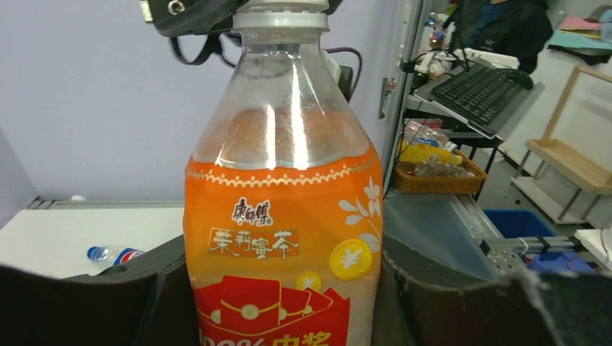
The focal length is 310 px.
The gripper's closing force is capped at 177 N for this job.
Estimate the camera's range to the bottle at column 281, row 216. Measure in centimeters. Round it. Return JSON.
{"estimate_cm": 8}
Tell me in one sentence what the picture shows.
A drink bottle with an orange label is held close to the camera between dark gripper fingers, with a white table, a keyboard, a basket of items and part of a person in the background.
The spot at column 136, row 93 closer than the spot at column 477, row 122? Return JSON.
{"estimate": false}
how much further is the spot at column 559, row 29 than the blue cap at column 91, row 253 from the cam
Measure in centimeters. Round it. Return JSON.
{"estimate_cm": 146}
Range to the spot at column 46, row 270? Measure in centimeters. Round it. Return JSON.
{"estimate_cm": 70}
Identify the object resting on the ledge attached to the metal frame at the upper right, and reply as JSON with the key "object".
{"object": "black keyboard"}
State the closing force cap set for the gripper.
The closing force is capped at 177 N.
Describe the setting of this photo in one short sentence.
It is a cluttered indoor workspace with a white tabletop and a pale wall or partition.
